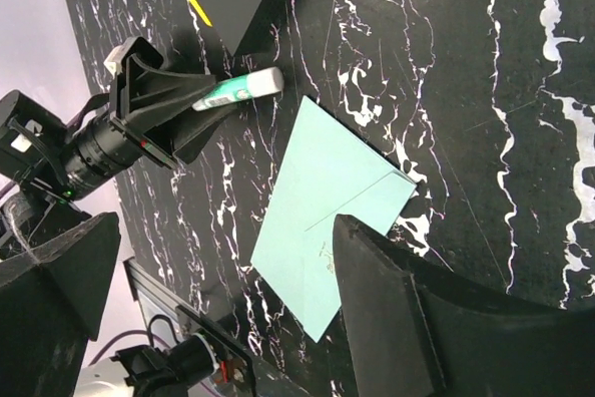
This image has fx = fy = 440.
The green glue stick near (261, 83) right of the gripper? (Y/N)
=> Y
